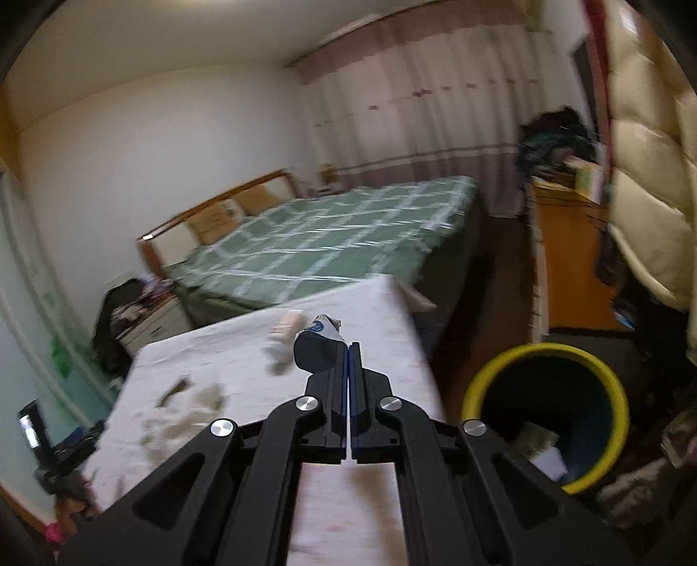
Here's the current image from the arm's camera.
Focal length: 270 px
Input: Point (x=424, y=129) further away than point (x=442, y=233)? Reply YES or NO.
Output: YES
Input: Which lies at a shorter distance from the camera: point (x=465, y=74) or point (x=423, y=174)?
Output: point (x=465, y=74)
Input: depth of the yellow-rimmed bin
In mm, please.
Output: 314 mm
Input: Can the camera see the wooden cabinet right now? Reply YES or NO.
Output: YES
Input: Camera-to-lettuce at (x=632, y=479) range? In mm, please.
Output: no lettuce visible
